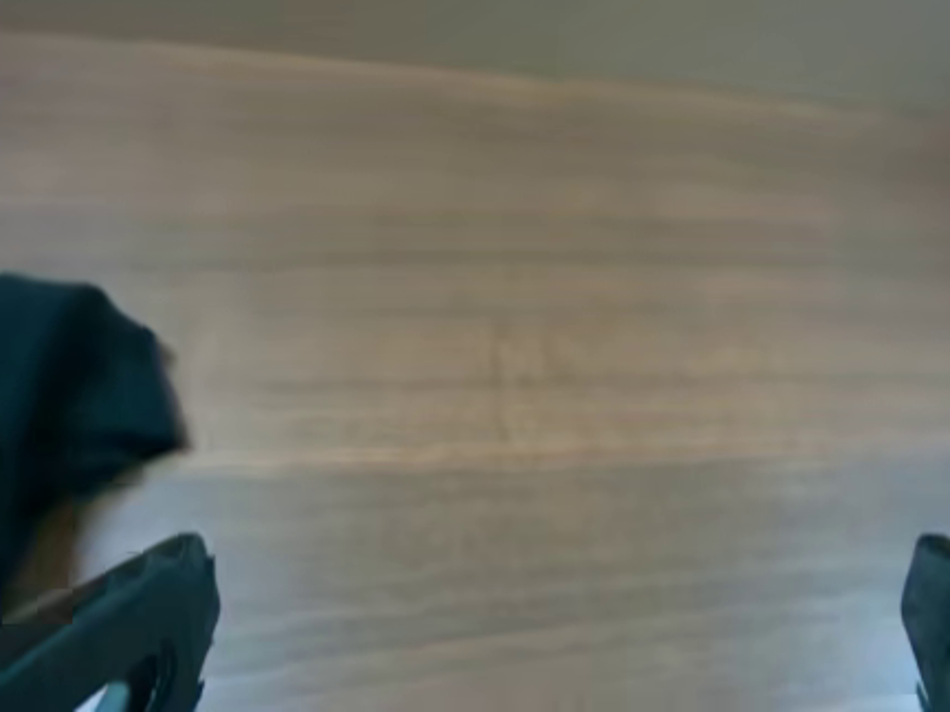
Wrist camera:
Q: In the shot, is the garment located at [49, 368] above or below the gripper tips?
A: Above
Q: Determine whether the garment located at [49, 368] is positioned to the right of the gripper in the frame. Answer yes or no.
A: No
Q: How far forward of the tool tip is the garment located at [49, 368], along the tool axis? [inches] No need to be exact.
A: 7 inches
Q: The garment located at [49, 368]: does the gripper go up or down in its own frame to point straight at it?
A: Down
